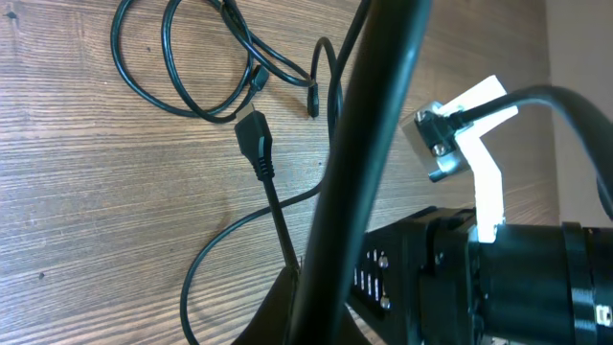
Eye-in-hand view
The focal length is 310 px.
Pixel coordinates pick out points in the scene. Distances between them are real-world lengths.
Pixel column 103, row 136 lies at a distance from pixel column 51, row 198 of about 5.6 cm.
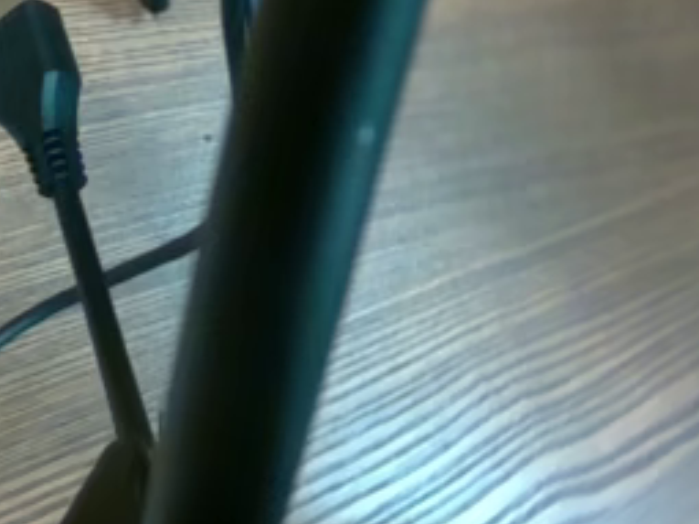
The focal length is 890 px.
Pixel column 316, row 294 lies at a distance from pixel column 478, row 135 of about 40.6 cm.
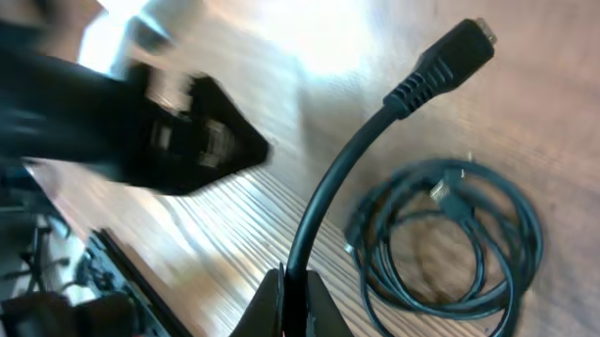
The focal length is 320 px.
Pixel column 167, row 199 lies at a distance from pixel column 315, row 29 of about 28.0 cm.
